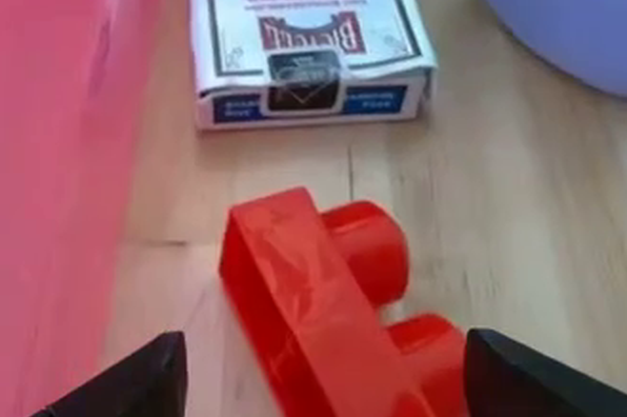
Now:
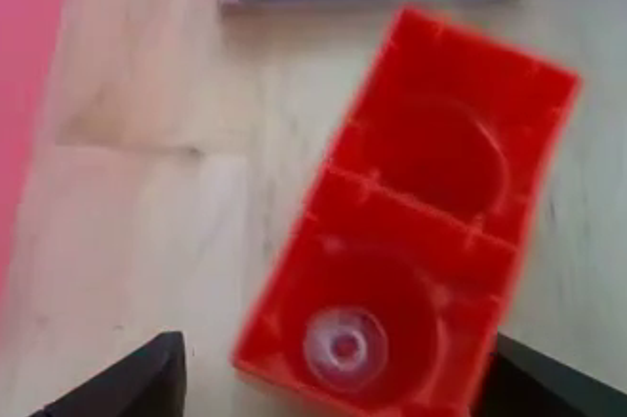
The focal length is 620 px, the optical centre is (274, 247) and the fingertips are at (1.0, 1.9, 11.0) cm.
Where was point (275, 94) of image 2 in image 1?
[244, 195]
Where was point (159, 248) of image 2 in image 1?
[153, 321]
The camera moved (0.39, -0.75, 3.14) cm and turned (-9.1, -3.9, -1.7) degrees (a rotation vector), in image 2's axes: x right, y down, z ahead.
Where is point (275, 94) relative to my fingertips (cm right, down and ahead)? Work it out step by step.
In image 1: (244, 195)
Lens distortion: small
With the camera's turn undone = (244, 195) rotated by (9.1, 3.9, 1.7) degrees = (289, 93)
Disparity in x = 289 - 275 = 14 px
Pixels from centre = 289 - 274 = 15 px
Depth = (focal length × move right - pixels from centre × move ahead) / disparity = (620 × 0.39 - 15 × 3.14) / 14 = (241.8 - 47.1) / 14 = 194.7 / 14 = 13.9 cm
Right of the camera = (x - centre x) × depth / focal length = (275 - 274) × 13.9 / 620 = 0.0 cm
Down from the camera = (y - centre y) × depth / focal length = (94 - 247) × 13.9 / 620 = -3.4 cm
From the fingertips = (right, down, depth) - fingertips = (0.0, -3.4, 13.9) - (1.0, 1.9, 11.0) = (-1.0, -5.3, 2.9) cm
Between the fingers? no
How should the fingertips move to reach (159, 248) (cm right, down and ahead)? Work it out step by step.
In image 1: (153, 321)
Lens distortion: small
With the camera's turn undone = (153, 321) rotated by (9.1, 3.9, 1.7) degrees = (196, 219)
Disparity in x = 196 - 159 = 37 px
Pixels from centre = 196 - 274 = -78 px
Depth = (focal length × move right - pixels from centre × move ahead) / disparity = (620 × 0.39 - (-78) × 3.14) / 37 = (241.8 - (-244.92)) / 37 = 486.72 / 37 = 13.2 cm
Right of the camera = (x - centre x) × depth / focal length = (159 - 274) × 13.2 / 620 = -2.4 cm
Down from the camera = (y - centre y) × depth / focal length = (248 - 247) × 13.2 / 620 = 0.0 cm
From the fingertips = (right, down, depth) - fingertips = (-2.4, 0.0, 13.2) - (1.0, 1.9, 11.0) = (-3.4, -1.9, 2.2) cm
Between the fingers? no
